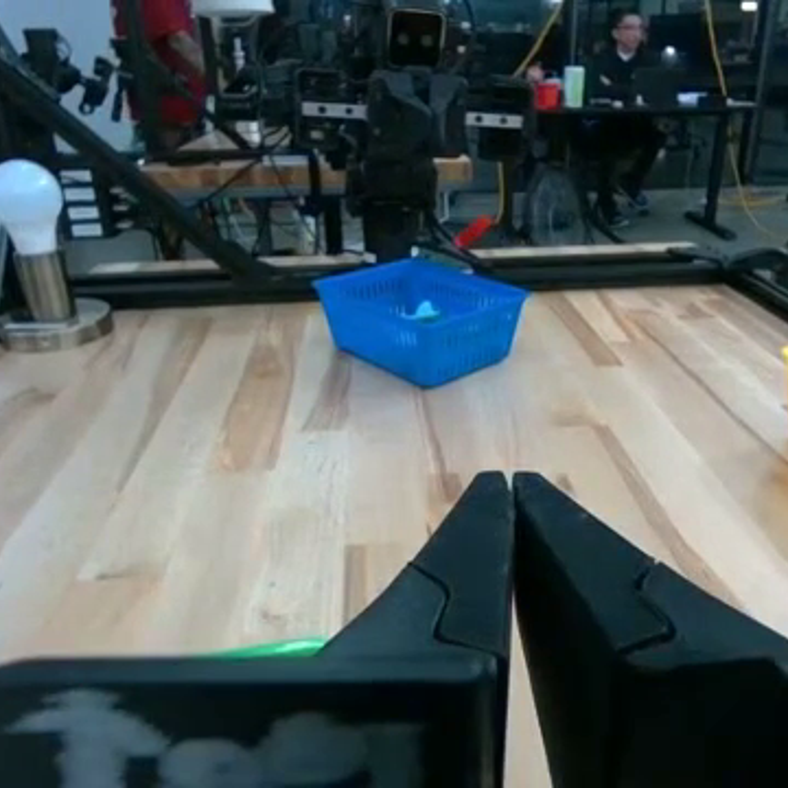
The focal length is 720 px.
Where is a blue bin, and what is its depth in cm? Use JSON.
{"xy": [427, 351], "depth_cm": 52.4}
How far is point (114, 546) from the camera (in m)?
0.369
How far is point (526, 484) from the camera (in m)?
0.100
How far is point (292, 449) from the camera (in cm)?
45.8
